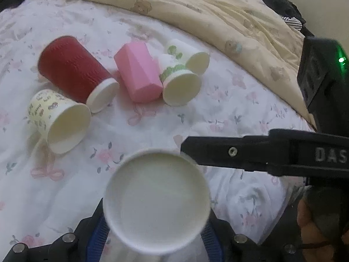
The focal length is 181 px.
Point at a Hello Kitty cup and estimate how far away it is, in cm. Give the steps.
Position in the image: (156, 201)
Endpoints: (113, 173), (202, 230)
Apparent size = sqrt((202 - 113)^2 + (230 - 173)^2) = 106 px
Actual size: about 4.9 cm
Depth = focal length * actual size / apparent size = 181 * 4.9 / 106 = 8.4 cm
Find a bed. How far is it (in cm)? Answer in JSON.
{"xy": [7, 192], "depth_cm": 17.8}
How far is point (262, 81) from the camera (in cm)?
40.3
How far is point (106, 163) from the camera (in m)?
0.241
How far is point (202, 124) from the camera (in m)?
0.308
